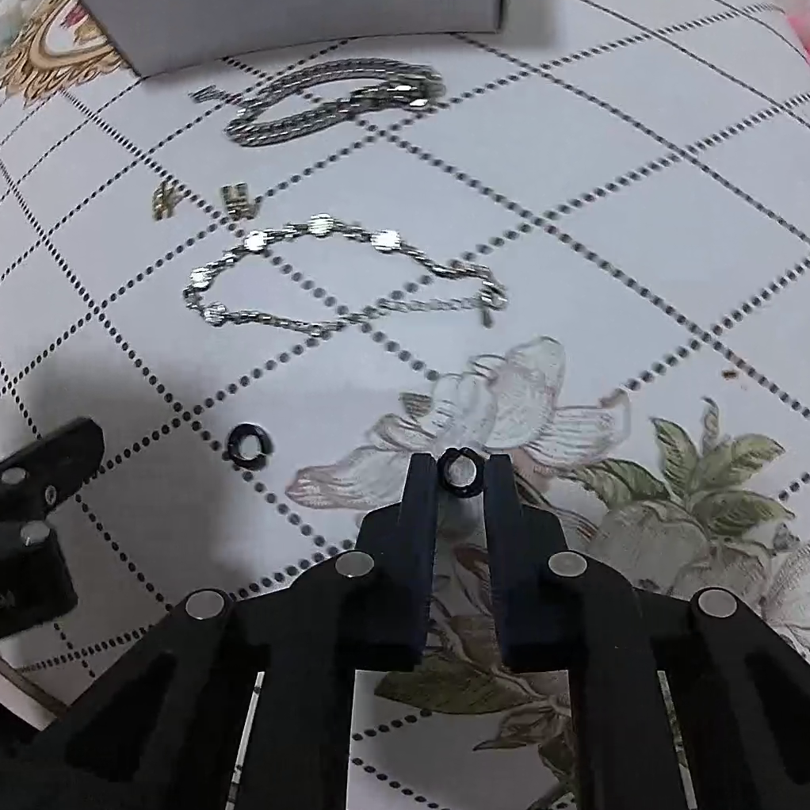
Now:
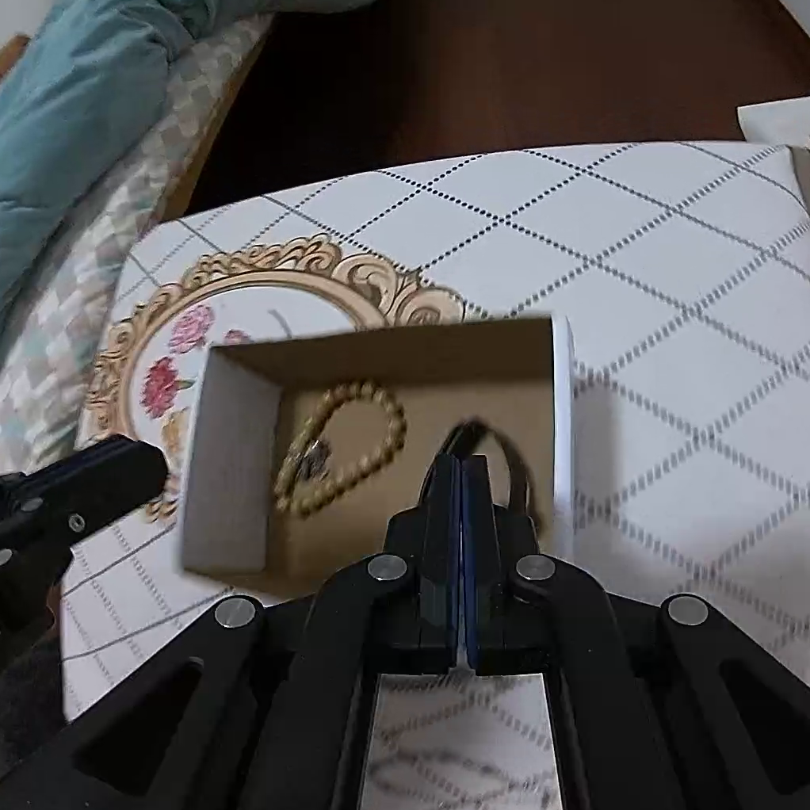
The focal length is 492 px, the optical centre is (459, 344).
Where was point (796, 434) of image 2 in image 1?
out of view
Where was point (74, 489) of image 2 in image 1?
on the gripper
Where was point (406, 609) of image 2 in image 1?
on the gripper
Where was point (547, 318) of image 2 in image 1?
out of view
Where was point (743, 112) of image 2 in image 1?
out of view
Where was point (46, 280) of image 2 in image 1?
out of view
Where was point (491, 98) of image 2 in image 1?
out of view
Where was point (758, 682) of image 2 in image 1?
on the gripper
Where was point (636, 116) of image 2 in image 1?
out of view
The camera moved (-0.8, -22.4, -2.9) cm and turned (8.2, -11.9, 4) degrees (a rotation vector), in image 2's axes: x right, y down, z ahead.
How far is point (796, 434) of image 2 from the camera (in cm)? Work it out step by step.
Same point in image 1: out of view, so can't triangulate
Depth by eye: about 20.0 cm
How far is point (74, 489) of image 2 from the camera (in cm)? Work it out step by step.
Same point in image 1: it moves with the camera, so can't triangulate
Depth by eye: about 9.7 cm
